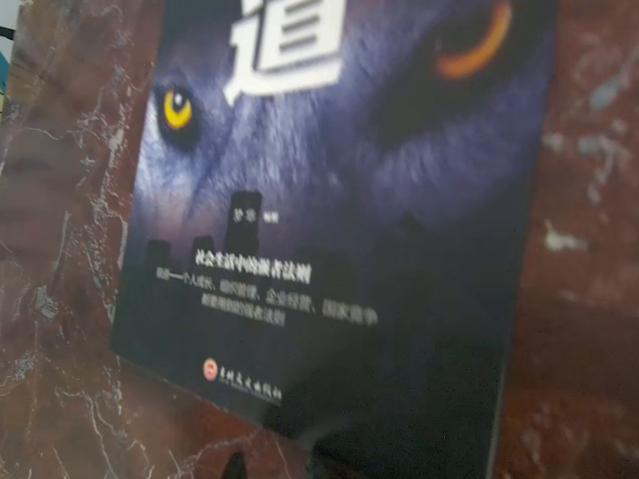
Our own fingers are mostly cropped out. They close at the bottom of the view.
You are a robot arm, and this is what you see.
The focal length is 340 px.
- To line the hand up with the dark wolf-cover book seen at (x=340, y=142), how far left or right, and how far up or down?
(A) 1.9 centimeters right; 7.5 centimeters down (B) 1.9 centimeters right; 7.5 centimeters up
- (B) 1.9 centimeters right; 7.5 centimeters up
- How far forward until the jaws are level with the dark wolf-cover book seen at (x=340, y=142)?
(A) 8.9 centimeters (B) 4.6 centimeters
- (B) 4.6 centimeters
